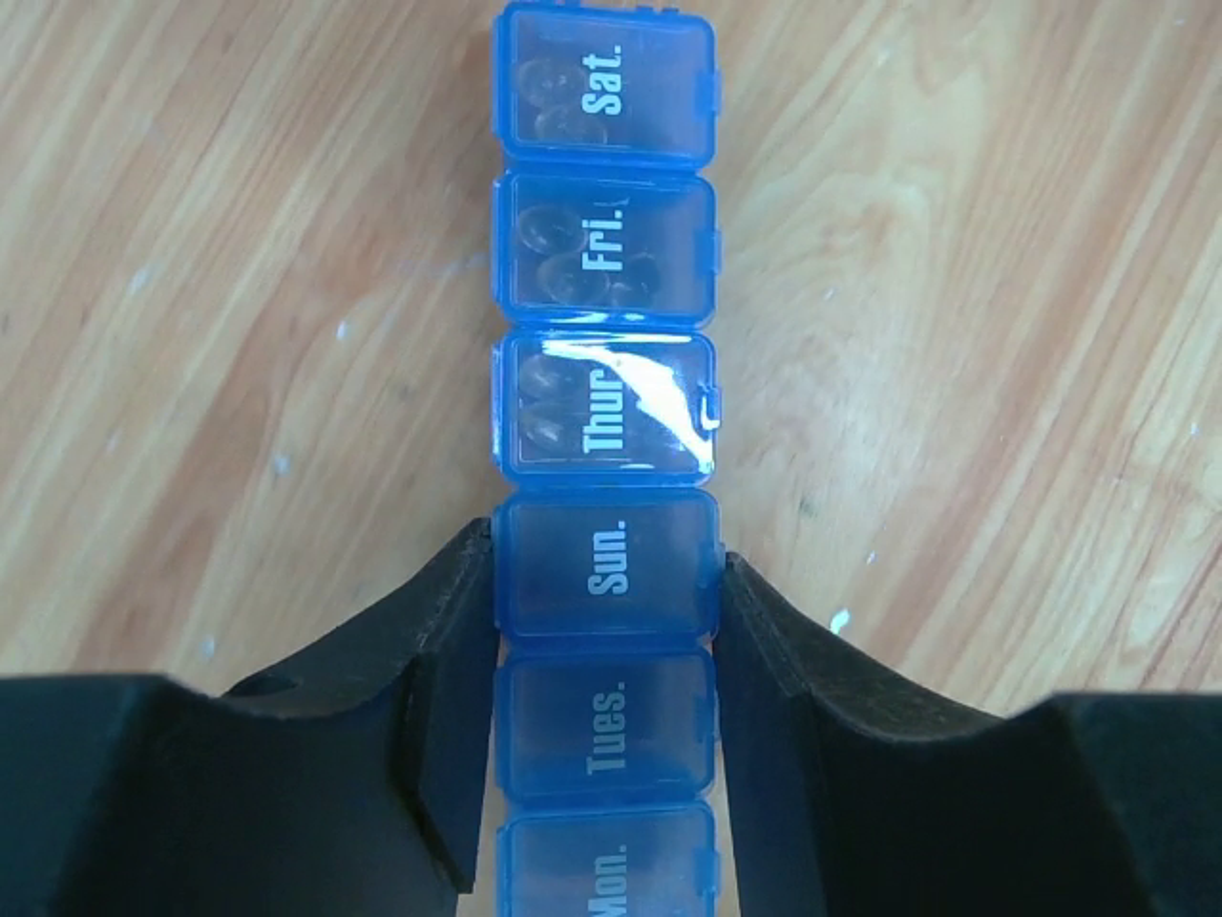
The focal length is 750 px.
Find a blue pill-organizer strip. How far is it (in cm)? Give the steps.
Position in the image: (604, 94)
Opposite edges: (495, 459), (715, 458)
Size in the image = sqrt((715 - 495)^2 + (459 - 458)^2) = 220 px
Real size ≈ 3.8 cm
Depth = focal length * real size / size in the image = 750 * 3.8 / 220 = 13.0 cm
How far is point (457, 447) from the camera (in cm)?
15.2
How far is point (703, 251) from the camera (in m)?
0.132
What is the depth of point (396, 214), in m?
0.151
